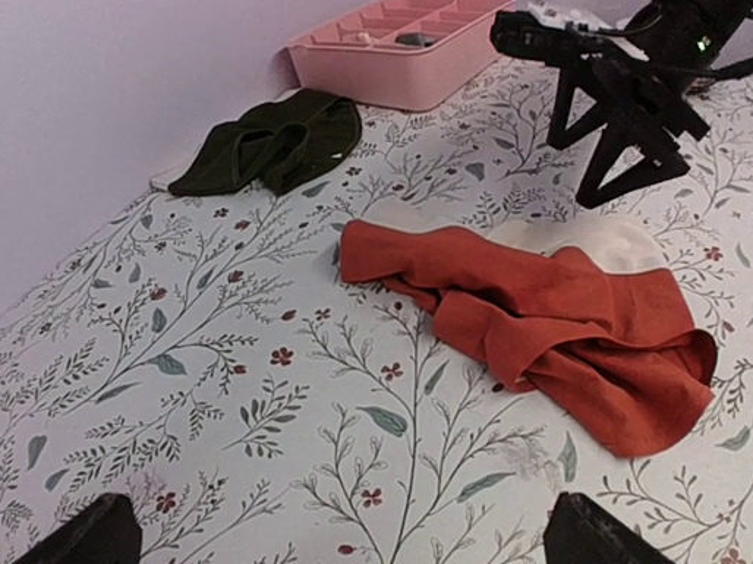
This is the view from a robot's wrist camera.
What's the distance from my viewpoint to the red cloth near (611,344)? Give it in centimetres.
27.3
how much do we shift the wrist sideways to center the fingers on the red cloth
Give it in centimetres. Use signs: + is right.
+16.4
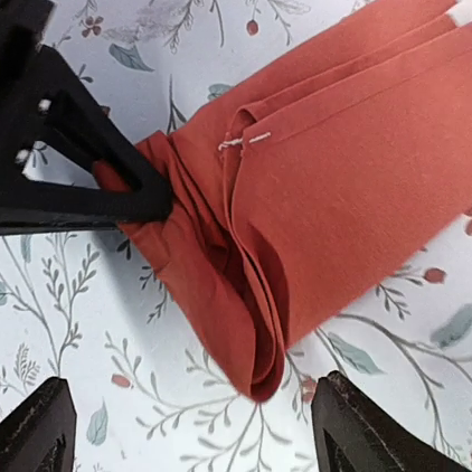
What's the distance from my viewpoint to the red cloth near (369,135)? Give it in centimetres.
13.3
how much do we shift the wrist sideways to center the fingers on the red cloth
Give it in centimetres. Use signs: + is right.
+6.8
